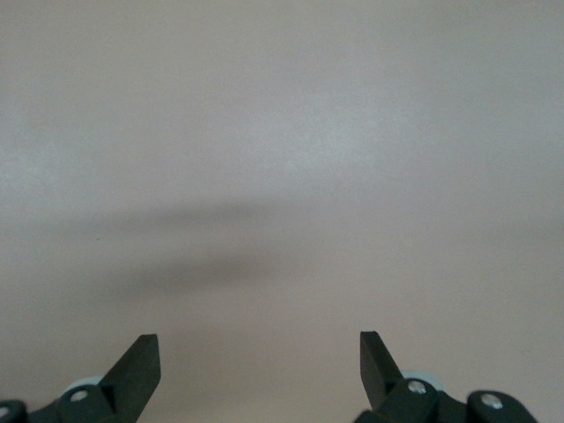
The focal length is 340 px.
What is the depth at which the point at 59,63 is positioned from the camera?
500mm

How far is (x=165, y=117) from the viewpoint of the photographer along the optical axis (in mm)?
516

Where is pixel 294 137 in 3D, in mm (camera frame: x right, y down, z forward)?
(16, -116, 527)

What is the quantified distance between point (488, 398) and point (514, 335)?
612 mm

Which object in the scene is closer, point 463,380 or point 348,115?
point 348,115

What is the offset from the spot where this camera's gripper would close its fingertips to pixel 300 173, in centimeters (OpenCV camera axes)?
(3.7, -12.2, 37.0)

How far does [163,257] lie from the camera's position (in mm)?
541

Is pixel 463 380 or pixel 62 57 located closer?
pixel 62 57

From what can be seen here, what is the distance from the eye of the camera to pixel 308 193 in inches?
21.20

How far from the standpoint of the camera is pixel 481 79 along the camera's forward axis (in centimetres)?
52.7

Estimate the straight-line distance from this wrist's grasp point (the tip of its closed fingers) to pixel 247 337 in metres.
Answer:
0.43

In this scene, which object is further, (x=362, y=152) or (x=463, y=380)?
(x=463, y=380)

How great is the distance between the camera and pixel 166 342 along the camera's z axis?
557 millimetres

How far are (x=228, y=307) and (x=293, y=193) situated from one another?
21.4 centimetres

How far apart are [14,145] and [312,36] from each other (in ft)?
1.57

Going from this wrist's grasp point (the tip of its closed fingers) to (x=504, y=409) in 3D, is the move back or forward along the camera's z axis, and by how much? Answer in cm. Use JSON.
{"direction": "back", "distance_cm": 7.2}

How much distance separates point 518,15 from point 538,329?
512 millimetres

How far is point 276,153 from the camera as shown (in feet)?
1.74

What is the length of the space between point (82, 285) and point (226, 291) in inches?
9.07

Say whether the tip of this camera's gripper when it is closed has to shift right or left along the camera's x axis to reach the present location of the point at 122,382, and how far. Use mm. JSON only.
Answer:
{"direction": "left", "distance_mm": 44}

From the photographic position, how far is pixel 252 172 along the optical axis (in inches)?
20.91

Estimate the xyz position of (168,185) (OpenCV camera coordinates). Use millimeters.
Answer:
(-179, -42, 528)

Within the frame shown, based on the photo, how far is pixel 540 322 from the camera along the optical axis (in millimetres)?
580

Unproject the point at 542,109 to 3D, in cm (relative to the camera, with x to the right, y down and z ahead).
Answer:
(41.0, -16.4, 53.6)

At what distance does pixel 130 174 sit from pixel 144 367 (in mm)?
448
